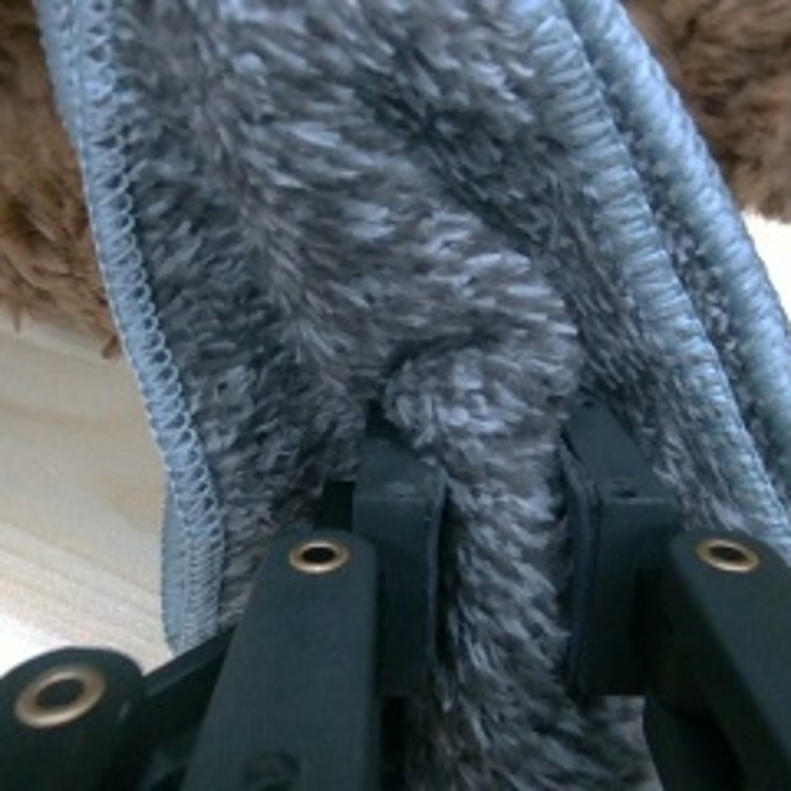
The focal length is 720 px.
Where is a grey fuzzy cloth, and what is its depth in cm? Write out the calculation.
Location: (416, 222)
Endpoints: (157, 432), (776, 303)
Apparent size = sqrt((776 - 157)^2 + (432 - 303)^2) = 632 px
Actual size ≈ 7.9 cm
Distance = focal length * actual size / apparent size = 720 * 7.9 / 632 = 9.0 cm
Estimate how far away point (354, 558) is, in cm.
7.0
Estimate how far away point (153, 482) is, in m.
0.173
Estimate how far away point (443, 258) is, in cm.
8.3
